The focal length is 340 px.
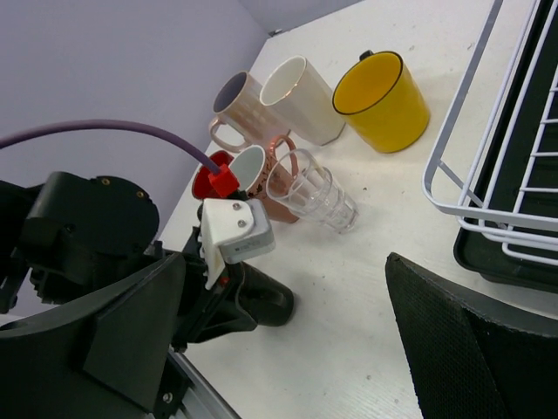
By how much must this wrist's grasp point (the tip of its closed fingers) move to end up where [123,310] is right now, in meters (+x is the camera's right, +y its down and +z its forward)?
(-0.043, 0.008, -0.056)

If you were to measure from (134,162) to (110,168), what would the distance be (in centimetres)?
5.2

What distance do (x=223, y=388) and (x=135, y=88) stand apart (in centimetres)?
62.1

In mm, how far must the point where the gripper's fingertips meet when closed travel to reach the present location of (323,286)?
264

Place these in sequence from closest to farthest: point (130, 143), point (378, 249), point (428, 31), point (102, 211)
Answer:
point (102, 211) → point (378, 249) → point (428, 31) → point (130, 143)

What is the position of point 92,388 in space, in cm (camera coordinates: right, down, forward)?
(-4.5, 4.0, 7.9)

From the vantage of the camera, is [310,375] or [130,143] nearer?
[310,375]

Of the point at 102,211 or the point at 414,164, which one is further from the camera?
the point at 414,164

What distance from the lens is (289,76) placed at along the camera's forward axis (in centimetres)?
47.9

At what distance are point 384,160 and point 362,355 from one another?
9.06 inches

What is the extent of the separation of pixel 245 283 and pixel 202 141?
1.910ft

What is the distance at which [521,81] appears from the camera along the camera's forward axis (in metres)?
0.299

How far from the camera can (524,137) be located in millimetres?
276

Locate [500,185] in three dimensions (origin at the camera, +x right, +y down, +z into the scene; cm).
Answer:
(17.3, -2.4, 27.4)

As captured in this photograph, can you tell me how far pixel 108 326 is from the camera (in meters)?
0.085

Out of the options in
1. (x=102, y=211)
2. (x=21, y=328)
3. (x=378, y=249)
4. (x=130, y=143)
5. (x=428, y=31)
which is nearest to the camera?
(x=21, y=328)

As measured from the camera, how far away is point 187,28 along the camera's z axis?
2.551ft

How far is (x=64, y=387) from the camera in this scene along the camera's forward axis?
0.069 meters

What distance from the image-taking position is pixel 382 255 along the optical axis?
14.43 inches

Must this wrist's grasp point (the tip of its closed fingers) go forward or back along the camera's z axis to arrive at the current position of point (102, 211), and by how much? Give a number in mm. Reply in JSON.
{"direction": "forward", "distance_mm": 57}

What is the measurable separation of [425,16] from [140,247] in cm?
51.2

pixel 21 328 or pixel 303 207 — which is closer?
pixel 21 328

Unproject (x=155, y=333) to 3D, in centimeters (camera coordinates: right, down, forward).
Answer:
(-4.4, 4.1, 11.6)

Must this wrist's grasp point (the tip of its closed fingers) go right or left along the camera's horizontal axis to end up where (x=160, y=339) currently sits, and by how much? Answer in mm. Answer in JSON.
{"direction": "left", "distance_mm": 43}

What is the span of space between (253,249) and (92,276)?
107 millimetres

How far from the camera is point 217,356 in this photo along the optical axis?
1.532 feet

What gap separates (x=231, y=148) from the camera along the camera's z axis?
2.064ft
